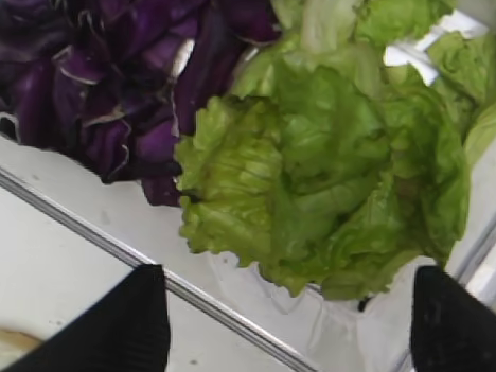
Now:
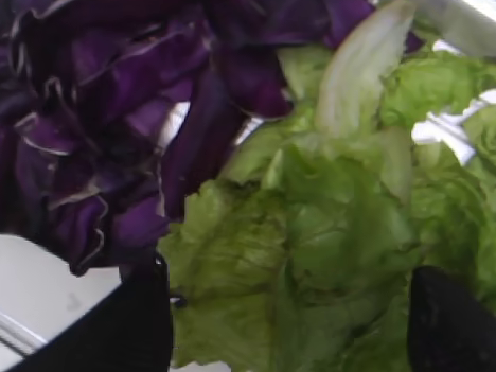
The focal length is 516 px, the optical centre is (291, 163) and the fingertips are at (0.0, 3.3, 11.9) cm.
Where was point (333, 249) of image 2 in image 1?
[319, 147]
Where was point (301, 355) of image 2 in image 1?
[296, 237]
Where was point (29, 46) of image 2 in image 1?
out of view
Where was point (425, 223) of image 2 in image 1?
[396, 131]
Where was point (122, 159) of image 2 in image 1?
[141, 86]
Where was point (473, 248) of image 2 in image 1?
[434, 143]
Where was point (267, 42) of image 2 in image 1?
out of view
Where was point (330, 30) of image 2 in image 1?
out of view
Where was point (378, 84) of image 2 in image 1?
[352, 13]
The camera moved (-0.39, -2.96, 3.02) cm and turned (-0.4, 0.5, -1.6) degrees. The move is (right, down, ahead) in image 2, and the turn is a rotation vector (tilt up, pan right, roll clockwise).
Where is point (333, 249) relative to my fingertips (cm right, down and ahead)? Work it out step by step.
Match in image 1: (319, 147)
Lens distortion: small
With the camera's turn undone = (319, 147) rotated by (0.4, -0.5, 1.6) degrees = (315, 144)
Shift in y = 144 − 249 = -105 px
Pixels from centre = 144 − 163 = -19 px
Depth = (focal length × move down − pixels from centre × move ahead) / shift = (516 × (-2.96) − (-19) × 3.02) / (-105) = (-1527.36 − (-57.38)) / (-105) = -1469.98 / (-105) = 14.0 cm
Right of the camera = (x − centre x) × depth / focal length = (333 − 291) × 14.0 / 516 = 1.1 cm
Down from the camera = (y − centre y) × depth / focal length = (249 − 163) × 14.0 / 516 = 2.3 cm
From the fingertips = (right, down, depth) − fingertips = (1.1, 2.3, 14.0) − (0.0, 3.3, 11.9) = (1.1, -1.0, 2.1) cm
Would closing now pinch that exact spot? no
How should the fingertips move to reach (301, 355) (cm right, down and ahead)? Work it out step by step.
Match in image 1: (296, 237)
Lens distortion: small
With the camera's turn undone = (296, 237) rotated by (0.4, -0.5, 1.6) degrees = (289, 233)
Shift in y = 233 − 355 = -122 px
Pixels from centre = 233 − 163 = 70 px
Depth = (focal length × move down − pixels from centre × move ahead) / shift = (516 × (-2.96) − 70 × 3.02) / (-122) = (-1527.36 − 211.4) / (-122) = -1738.76 / (-122) = 14.3 cm
Right of the camera = (x − centre x) × depth / focal length = (301 − 291) × 14.3 / 516 = 0.3 cm
Down from the camera = (y − centre y) × depth / focal length = (355 − 163) × 14.3 / 516 = 5.3 cm
From the fingertips = (right, down, depth) − fingertips = (0.3, 5.3, 14.3) − (0.0, 3.3, 11.9) = (0.3, 2.0, 2.4) cm
Would closing now pinch that exact spot? no
